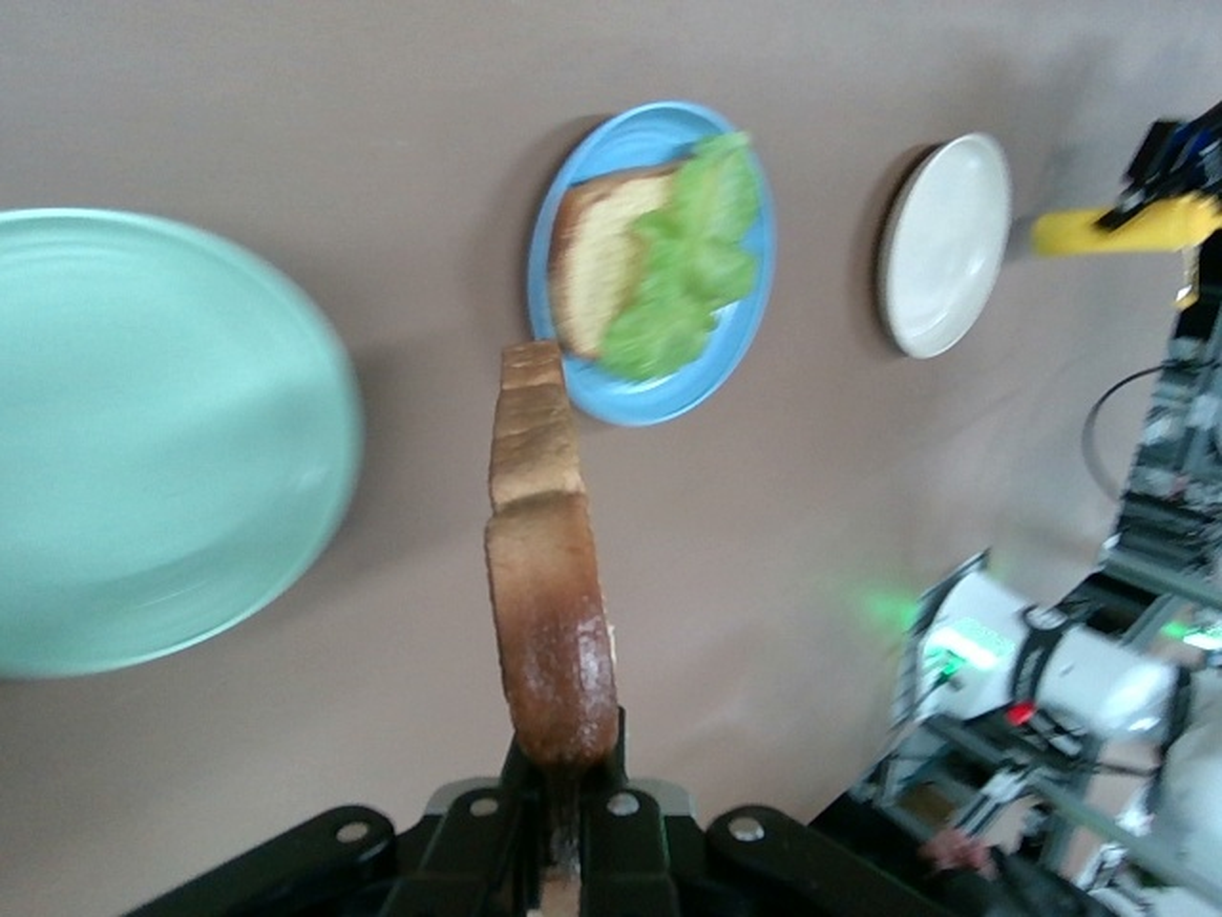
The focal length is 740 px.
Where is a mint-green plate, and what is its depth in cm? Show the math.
Location: (180, 409)
Edges: (180, 224), (180, 648)
Span in pixels = 648 - 224 = 424 px
Actual span ~ 19.8 cm
Depth = focal length * actual span / span in pixels = 740 * 19.8 / 424 = 34.6 cm
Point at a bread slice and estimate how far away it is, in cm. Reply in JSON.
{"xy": [596, 249], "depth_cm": 43.1}
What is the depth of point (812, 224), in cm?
58.1
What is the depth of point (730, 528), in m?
0.64
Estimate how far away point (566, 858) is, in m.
0.13
